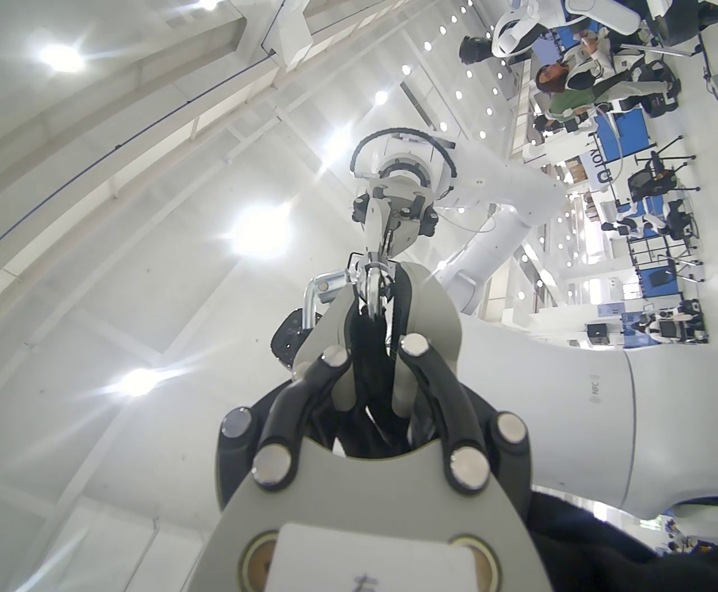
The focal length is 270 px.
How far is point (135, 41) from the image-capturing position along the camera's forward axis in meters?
2.347

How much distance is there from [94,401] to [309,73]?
17.017ft

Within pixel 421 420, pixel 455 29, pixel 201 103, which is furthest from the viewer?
pixel 455 29

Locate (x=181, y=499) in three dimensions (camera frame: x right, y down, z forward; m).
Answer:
(-1.965, 2.307, 2.543)

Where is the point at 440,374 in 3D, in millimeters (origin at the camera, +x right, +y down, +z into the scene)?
(22, 27, 77)

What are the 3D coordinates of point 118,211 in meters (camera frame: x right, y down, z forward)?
(-2.570, -0.728, 2.546)

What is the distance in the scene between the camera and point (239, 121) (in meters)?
3.482

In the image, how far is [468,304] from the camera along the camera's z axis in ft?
2.035

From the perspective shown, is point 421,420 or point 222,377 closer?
point 421,420

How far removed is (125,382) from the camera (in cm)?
240.6

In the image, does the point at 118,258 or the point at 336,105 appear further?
the point at 336,105

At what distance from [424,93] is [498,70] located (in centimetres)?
282.6

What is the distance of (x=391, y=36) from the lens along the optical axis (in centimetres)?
519.5

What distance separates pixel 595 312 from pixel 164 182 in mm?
6706

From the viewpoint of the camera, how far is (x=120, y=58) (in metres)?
2.254

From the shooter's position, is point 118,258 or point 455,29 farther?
point 455,29

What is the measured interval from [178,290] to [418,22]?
7240 mm

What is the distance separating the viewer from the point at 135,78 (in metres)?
2.491

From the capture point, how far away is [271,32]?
337.2cm

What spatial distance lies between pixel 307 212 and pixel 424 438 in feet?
13.325

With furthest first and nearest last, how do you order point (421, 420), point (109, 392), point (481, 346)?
point (109, 392), point (481, 346), point (421, 420)

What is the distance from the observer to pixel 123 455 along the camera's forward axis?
2.303 metres

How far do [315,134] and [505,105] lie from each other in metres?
5.646
